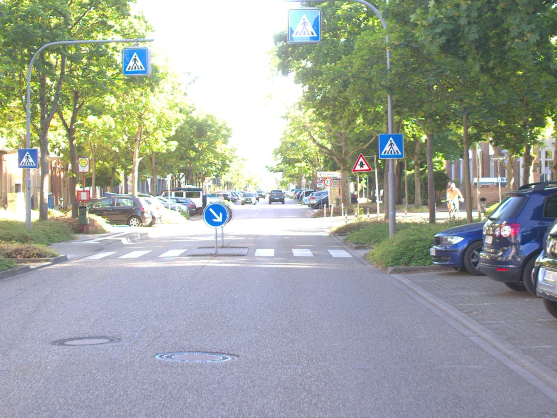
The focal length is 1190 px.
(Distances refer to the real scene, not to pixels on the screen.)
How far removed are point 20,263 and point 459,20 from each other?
11265 mm

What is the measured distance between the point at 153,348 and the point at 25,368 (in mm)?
1599

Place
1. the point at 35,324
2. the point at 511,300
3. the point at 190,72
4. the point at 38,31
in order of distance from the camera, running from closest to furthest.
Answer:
the point at 35,324 → the point at 511,300 → the point at 38,31 → the point at 190,72

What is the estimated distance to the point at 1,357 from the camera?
11295 millimetres

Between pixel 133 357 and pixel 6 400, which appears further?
pixel 133 357

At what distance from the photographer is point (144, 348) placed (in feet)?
38.2

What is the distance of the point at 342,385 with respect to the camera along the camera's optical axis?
941 cm

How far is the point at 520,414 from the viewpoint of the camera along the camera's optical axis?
8.32 meters

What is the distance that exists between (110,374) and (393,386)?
238cm

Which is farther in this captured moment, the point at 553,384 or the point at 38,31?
the point at 38,31

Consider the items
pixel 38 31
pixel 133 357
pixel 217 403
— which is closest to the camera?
pixel 217 403

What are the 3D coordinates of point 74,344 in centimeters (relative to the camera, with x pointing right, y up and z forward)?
(-212, -139, 1237)

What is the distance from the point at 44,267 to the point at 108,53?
50.5ft

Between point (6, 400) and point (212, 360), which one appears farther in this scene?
point (212, 360)

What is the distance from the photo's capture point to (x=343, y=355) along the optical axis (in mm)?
11248

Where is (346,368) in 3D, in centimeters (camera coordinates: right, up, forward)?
(60, -138, 1044)

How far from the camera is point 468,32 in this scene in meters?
18.1

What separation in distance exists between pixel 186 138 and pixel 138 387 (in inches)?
2691

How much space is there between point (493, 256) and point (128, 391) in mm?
9252

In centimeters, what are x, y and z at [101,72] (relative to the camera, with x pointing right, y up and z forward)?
(-605, 462, 4064)

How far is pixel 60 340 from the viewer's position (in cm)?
1255

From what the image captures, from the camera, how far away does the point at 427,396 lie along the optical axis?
907 centimetres

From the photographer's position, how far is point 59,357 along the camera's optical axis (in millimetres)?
11150
